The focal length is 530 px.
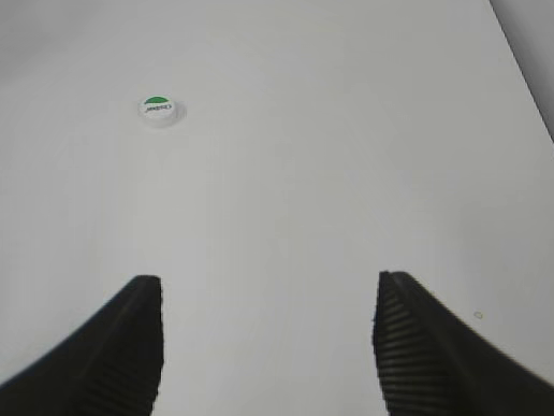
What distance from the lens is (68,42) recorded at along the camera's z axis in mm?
567

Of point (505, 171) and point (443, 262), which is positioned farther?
point (505, 171)

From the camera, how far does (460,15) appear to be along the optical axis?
65.3cm

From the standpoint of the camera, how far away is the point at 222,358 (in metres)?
0.363

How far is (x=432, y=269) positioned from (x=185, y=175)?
22.2 centimetres

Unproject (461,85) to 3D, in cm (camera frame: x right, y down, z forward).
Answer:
(19.7, -13.1, 56.6)

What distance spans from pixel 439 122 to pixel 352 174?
0.120m

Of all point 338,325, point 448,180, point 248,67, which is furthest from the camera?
point 248,67

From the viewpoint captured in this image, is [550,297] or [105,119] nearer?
[550,297]

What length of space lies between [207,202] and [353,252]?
0.129 meters

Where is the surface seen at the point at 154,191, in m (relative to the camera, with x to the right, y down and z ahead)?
(-0.105, -0.014, 0.449)

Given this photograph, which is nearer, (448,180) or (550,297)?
(550,297)

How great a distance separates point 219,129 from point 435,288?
0.243 meters

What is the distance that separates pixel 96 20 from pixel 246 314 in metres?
0.401

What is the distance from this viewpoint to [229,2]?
63.8 cm

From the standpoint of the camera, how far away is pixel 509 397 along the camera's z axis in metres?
0.073

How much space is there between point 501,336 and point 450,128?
0.220 m

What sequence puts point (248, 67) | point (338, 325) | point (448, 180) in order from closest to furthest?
point (338, 325)
point (448, 180)
point (248, 67)

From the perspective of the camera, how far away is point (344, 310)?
1.289ft

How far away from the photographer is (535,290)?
411 mm

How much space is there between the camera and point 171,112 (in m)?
0.491

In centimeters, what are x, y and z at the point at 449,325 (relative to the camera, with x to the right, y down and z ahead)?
(3.0, 2.1, 9.3)

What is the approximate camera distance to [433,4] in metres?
0.664
